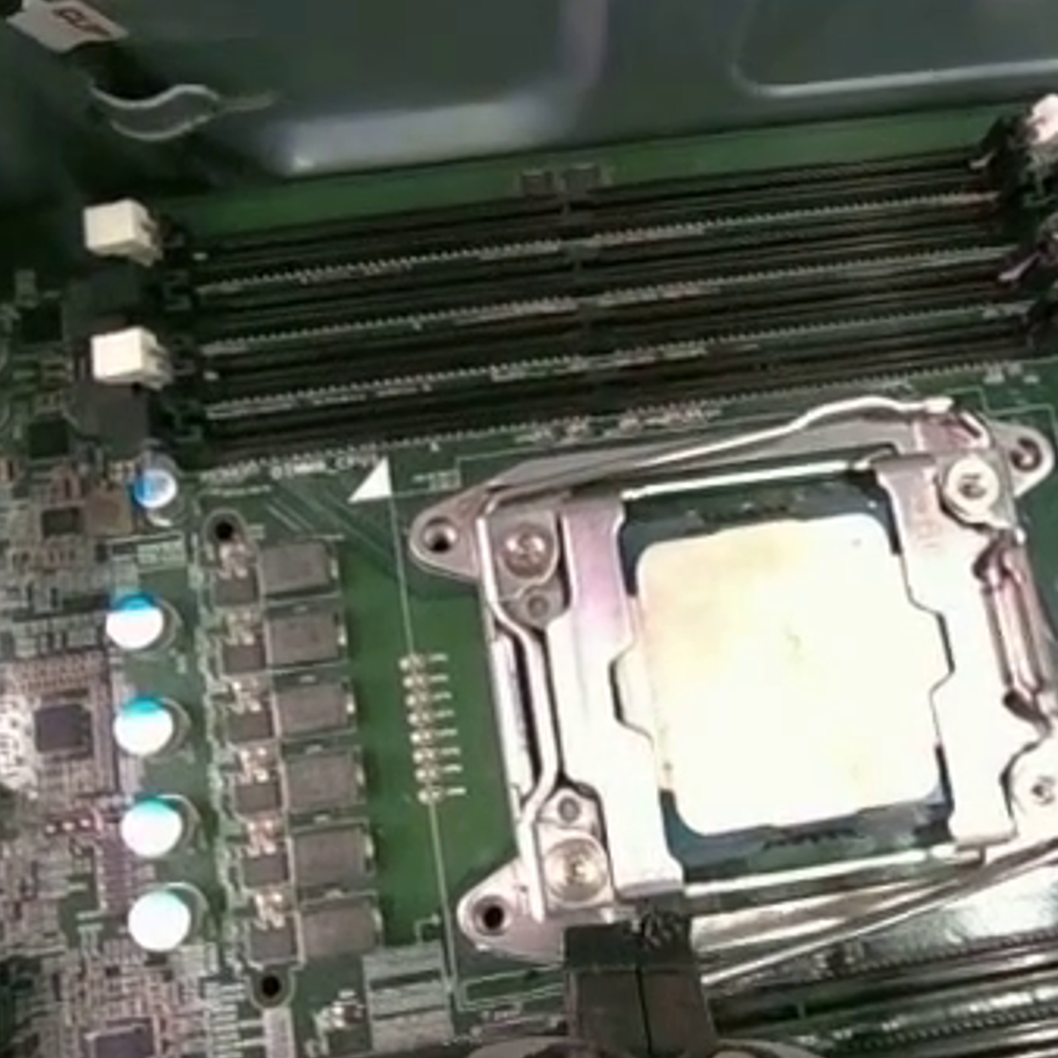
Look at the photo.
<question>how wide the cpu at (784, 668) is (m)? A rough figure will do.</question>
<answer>About 0.05 m</answer>
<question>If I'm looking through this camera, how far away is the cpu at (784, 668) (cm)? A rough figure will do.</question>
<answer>About 18 cm</answer>
